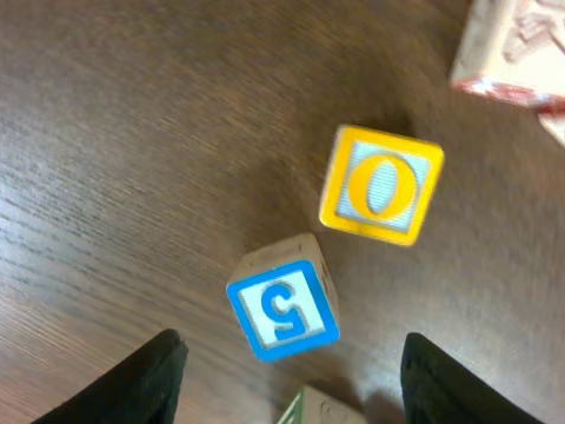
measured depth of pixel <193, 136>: 15 centimetres
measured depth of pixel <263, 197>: 15 centimetres
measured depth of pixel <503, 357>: 15 centimetres
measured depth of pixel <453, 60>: 13 centimetres
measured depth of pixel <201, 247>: 16 centimetres
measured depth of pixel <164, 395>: 8 centimetres
